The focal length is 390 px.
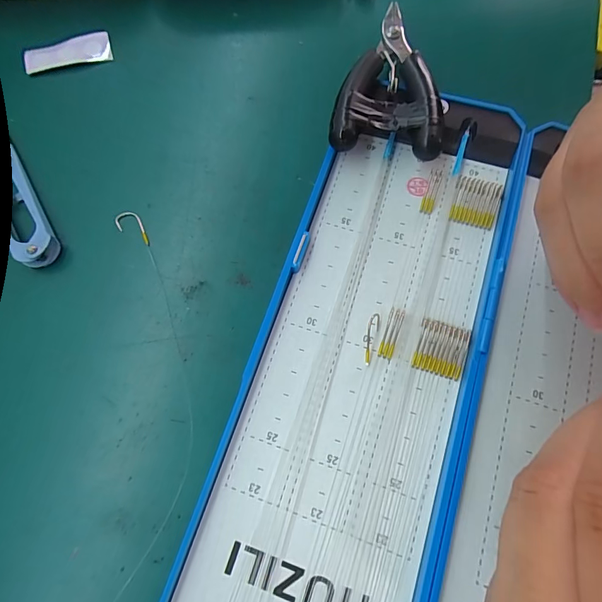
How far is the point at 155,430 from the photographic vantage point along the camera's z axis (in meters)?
0.162

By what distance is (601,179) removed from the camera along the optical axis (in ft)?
0.331

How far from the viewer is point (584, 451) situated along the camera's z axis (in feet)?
0.277

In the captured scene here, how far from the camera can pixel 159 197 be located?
194 mm

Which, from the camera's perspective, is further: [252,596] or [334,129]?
[334,129]

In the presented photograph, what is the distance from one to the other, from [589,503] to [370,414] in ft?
0.288

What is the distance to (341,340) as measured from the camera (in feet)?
0.552

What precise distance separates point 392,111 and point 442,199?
4.8 cm

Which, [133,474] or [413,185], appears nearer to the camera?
[133,474]

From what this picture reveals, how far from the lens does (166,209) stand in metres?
0.192

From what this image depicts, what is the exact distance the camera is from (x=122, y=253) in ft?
0.607

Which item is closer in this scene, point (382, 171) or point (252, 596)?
point (252, 596)

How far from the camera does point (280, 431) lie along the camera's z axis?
15.8 cm

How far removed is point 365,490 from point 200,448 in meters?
0.068

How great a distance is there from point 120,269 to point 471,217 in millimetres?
165

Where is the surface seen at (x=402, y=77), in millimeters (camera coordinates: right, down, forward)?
(51, -112, 195)

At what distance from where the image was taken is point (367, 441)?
0.155 metres

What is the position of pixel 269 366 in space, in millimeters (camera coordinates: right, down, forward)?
(-13, 28, 165)

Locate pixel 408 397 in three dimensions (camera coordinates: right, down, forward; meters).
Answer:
(0.044, 0.039, 0.160)

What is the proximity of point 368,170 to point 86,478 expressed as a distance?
185mm

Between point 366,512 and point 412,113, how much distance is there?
172 millimetres
